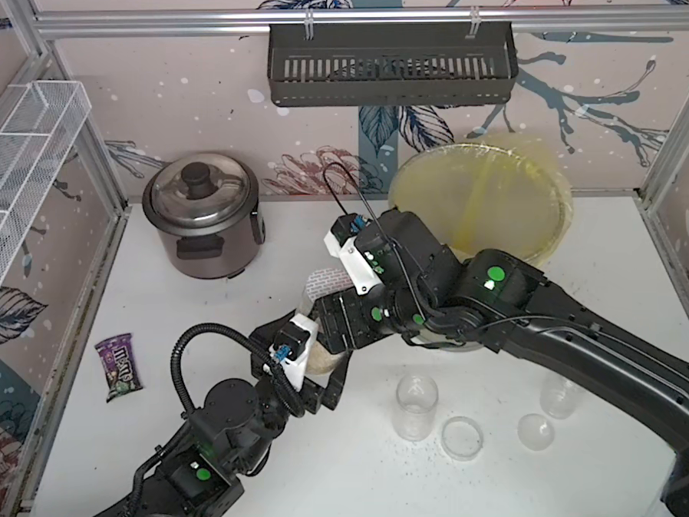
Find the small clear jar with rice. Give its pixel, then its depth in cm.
(417, 393), 84.8 cm
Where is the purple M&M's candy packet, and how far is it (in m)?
(121, 376), 0.950 m
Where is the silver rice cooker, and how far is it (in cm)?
(202, 207), 99.4 cm
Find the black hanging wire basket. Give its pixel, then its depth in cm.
(422, 64), 108.4 cm
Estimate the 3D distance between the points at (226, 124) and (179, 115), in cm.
9.4
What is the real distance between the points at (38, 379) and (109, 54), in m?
0.600
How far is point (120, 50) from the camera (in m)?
1.013
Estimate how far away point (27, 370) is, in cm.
96.7
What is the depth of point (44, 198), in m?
0.813
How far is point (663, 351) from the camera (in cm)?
47.1
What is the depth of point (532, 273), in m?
0.507
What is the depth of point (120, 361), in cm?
96.2
